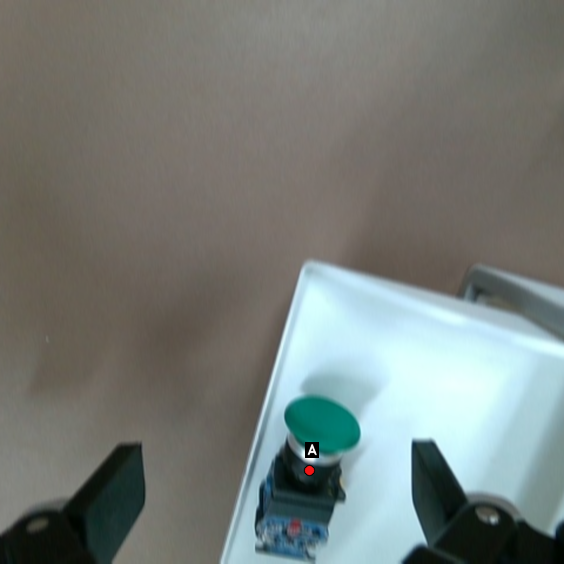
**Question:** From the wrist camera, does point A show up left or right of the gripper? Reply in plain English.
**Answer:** Right, that's it.

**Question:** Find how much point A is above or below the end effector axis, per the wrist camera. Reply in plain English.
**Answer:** 3.7 cm down in the wrist view.

